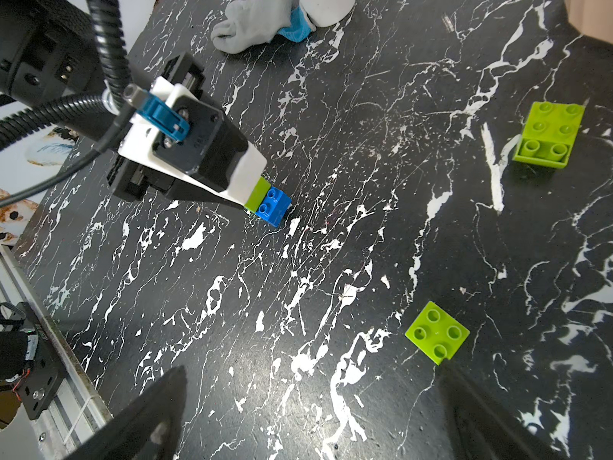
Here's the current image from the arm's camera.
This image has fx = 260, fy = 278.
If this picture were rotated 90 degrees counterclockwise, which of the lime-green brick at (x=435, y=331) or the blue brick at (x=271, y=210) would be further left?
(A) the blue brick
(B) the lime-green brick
(A) the blue brick
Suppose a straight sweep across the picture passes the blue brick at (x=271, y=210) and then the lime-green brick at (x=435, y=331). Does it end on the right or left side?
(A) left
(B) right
(B) right
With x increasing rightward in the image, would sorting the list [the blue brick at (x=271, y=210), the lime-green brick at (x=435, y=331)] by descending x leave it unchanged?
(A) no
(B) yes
(A) no
